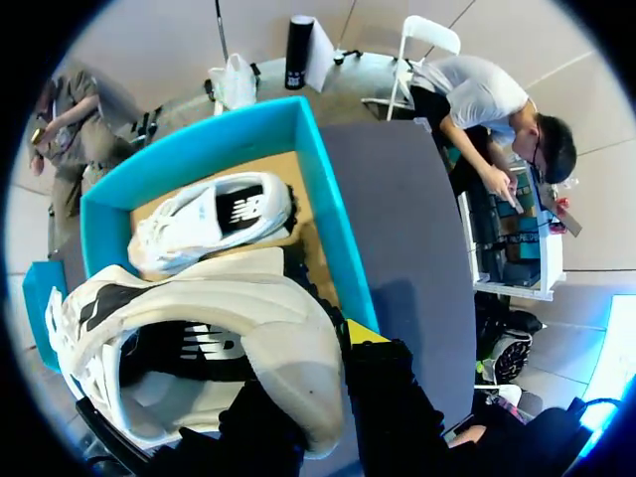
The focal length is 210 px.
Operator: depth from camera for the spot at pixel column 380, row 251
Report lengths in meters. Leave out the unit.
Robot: 0.366
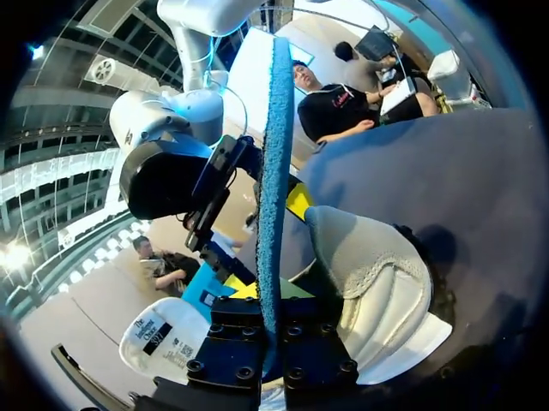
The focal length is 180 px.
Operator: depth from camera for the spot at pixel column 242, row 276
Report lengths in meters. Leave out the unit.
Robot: 0.168
